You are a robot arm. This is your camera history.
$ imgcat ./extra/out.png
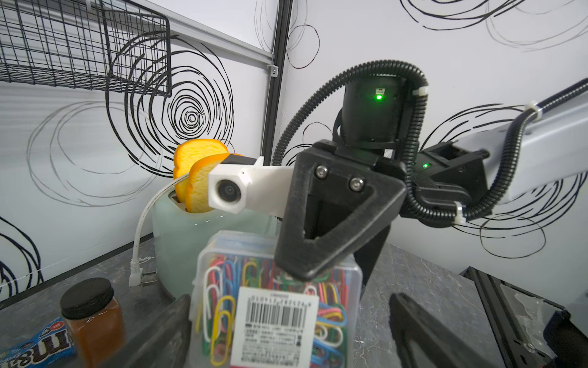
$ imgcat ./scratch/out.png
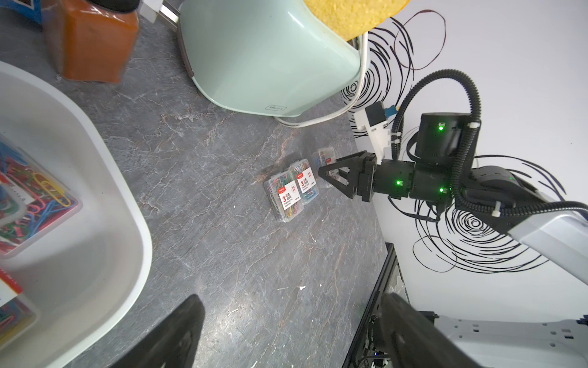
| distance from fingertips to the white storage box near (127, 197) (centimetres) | 13.3 |
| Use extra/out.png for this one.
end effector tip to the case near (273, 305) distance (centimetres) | 1.9 |
